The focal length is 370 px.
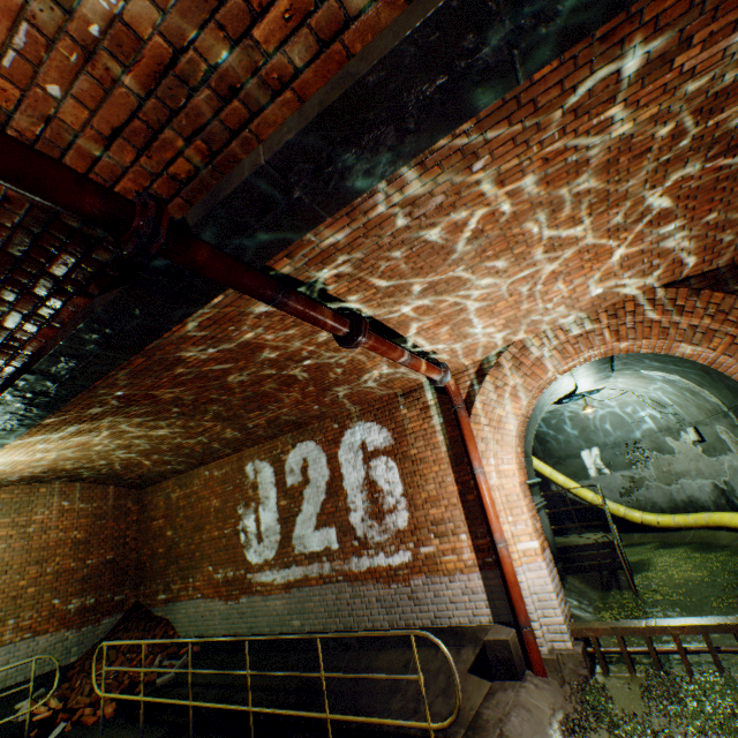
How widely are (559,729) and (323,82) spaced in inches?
232

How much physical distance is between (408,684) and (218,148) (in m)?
6.49

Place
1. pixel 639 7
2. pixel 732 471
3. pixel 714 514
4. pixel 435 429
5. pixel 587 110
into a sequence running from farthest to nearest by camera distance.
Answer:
pixel 714 514, pixel 732 471, pixel 435 429, pixel 587 110, pixel 639 7

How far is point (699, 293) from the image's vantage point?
4641mm

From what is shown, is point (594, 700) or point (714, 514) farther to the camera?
point (714, 514)

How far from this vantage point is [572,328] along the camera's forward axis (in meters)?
5.37

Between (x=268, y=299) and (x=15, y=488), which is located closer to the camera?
(x=268, y=299)

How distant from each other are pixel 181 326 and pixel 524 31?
335cm

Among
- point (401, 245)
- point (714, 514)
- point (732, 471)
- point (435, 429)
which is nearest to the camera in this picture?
point (401, 245)

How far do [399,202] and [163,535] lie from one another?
1082cm

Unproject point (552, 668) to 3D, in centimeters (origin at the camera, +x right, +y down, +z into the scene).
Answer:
(230, 374, 462)

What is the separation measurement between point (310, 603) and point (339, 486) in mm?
2235

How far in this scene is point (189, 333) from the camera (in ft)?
12.5

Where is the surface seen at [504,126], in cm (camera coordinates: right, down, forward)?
(85, -153, 232)

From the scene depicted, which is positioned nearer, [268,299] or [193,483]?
[268,299]

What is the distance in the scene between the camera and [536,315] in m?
5.25

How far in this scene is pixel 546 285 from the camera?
4.72 m

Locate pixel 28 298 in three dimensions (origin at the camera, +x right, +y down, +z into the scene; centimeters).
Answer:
(-263, -55, 285)

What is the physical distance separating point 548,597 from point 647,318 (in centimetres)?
401

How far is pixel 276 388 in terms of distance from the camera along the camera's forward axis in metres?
6.33

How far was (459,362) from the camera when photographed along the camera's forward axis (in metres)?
6.18

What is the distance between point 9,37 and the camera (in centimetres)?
159

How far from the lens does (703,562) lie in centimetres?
902
